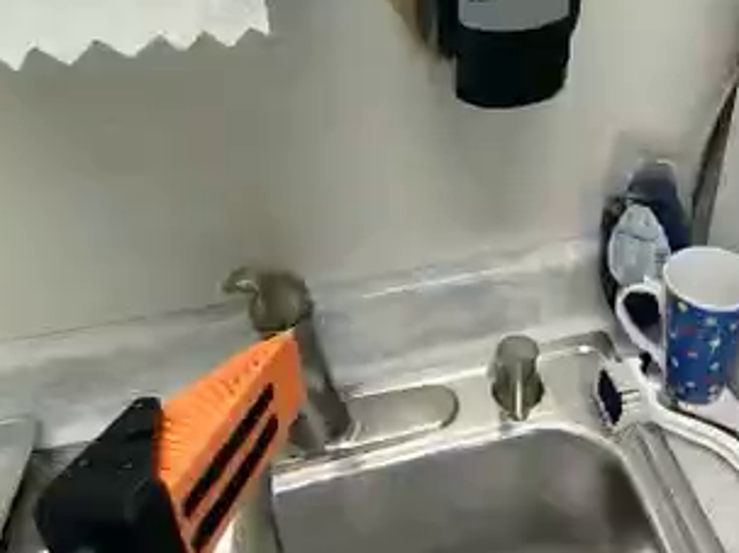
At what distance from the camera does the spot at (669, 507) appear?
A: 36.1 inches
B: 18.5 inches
B
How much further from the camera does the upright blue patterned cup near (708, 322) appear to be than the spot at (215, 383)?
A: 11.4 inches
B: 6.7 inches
A
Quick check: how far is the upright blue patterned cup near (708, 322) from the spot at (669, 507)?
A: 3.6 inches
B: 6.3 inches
B
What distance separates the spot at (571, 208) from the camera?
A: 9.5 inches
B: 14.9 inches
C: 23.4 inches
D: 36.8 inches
C
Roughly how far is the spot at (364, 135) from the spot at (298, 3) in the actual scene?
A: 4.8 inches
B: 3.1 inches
A
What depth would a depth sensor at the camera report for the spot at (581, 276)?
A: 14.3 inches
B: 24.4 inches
B
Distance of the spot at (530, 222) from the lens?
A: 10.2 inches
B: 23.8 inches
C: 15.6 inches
B
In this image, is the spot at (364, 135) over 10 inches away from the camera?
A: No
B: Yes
B
